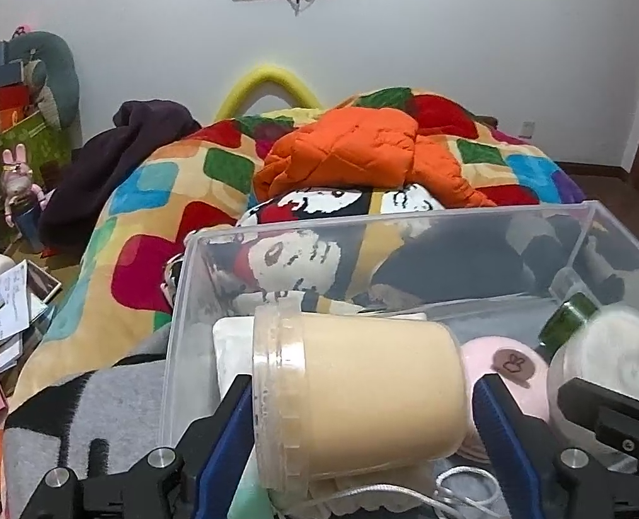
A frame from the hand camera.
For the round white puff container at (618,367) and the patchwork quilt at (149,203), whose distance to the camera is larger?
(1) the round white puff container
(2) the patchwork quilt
(2) the patchwork quilt

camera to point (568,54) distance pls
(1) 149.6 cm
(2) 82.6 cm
(1) 149.6 cm

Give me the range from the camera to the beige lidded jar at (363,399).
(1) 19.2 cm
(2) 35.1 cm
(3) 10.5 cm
(3) 10.5 cm

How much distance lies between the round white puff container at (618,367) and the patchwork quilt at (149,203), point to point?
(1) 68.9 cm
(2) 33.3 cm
(1) 68.9 cm

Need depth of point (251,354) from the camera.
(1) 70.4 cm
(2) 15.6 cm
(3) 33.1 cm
(2) 15.6 cm

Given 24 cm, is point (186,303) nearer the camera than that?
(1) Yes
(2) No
(1) Yes

